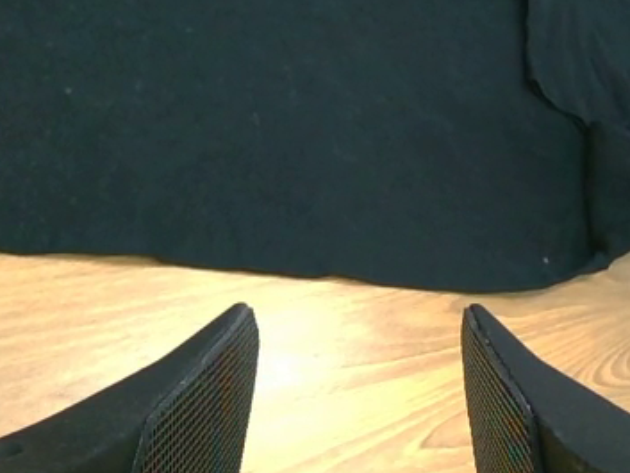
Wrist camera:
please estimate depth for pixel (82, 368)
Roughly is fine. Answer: 29 centimeters
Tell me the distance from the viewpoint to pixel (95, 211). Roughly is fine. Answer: 31 centimeters
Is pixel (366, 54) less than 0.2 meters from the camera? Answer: nope
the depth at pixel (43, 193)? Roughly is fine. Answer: 30 centimeters
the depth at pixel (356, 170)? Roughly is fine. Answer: 40 centimeters
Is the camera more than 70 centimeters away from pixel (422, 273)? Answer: nope
